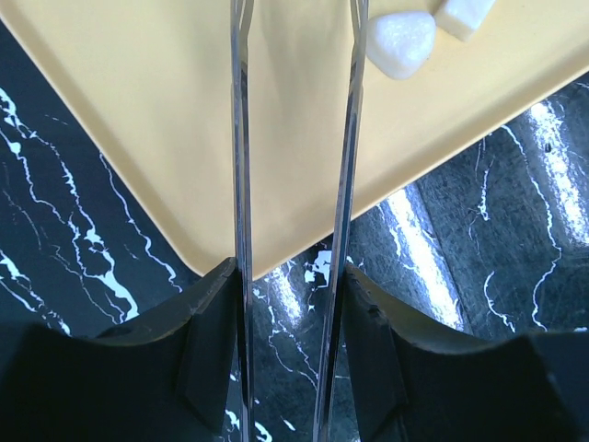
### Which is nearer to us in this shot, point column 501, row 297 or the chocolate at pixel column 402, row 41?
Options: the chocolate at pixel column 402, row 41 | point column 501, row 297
the chocolate at pixel column 402, row 41

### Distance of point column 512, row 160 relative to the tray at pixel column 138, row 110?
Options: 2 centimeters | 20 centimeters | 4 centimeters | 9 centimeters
20 centimeters

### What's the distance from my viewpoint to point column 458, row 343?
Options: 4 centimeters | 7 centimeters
7 centimeters

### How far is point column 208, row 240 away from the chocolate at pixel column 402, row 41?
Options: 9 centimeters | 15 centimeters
15 centimeters

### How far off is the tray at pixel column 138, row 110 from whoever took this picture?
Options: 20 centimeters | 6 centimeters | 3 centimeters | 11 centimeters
20 centimeters

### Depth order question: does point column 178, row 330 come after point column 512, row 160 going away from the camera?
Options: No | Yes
No

